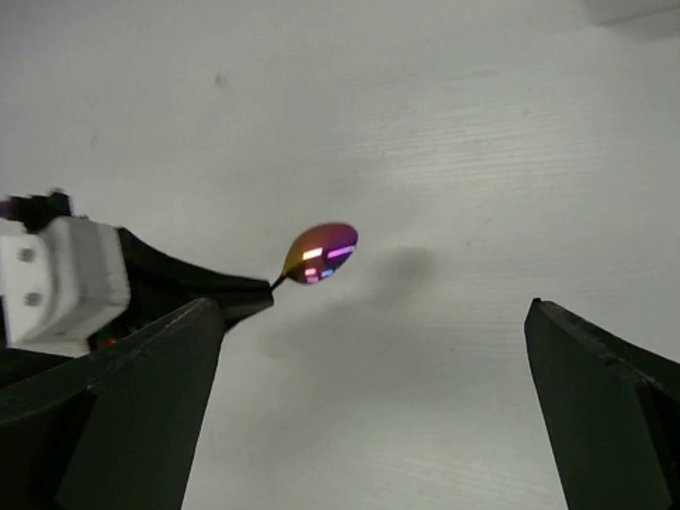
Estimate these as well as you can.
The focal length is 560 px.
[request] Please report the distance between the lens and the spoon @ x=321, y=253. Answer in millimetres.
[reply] 339 mm
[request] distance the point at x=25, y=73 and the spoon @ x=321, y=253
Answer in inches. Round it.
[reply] 22 in
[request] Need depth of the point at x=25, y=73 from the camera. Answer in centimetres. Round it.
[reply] 68 cm
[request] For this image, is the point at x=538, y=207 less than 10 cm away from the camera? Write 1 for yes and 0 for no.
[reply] 0
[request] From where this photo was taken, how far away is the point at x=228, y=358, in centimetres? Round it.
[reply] 48 cm
